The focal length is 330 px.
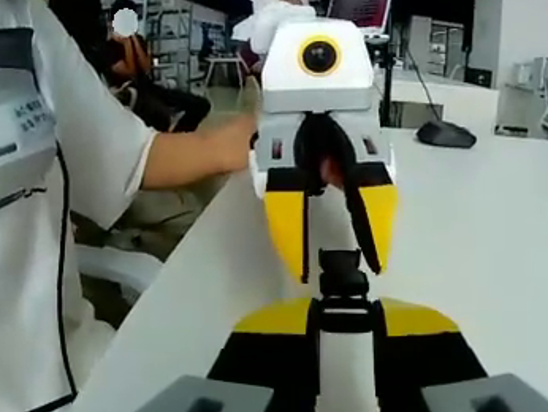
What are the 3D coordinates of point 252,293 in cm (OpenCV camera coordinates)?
(-1.4, 5.2, 19.5)

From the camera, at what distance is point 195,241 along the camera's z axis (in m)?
0.247

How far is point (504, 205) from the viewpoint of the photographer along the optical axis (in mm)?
284

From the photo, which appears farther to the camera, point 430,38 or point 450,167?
point 430,38

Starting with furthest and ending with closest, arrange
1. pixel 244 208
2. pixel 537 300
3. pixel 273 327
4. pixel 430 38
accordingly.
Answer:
pixel 430 38 > pixel 244 208 > pixel 537 300 > pixel 273 327

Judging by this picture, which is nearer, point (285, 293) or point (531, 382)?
point (531, 382)

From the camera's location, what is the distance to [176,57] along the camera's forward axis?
18.006 feet

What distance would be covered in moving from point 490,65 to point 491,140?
4663mm

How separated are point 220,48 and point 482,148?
6.048 m

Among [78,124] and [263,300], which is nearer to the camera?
[263,300]

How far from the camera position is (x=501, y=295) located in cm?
17.0

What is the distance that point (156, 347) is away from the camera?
153 millimetres

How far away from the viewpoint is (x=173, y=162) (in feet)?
1.321

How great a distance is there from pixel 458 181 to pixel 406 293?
22.7 centimetres

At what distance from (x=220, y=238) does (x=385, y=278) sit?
0.402ft

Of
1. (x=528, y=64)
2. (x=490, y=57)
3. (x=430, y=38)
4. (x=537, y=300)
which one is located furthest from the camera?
(x=430, y=38)

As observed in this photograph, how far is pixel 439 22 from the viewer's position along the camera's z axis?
4546 millimetres

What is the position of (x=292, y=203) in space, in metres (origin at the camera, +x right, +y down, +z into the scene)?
(0.009, -0.001, 0.174)

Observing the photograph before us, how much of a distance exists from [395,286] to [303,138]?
0.361 ft

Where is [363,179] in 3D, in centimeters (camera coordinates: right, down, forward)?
(4.8, -1.4, 17.6)

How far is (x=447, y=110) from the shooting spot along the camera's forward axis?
5.940ft

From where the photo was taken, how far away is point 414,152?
1.491ft
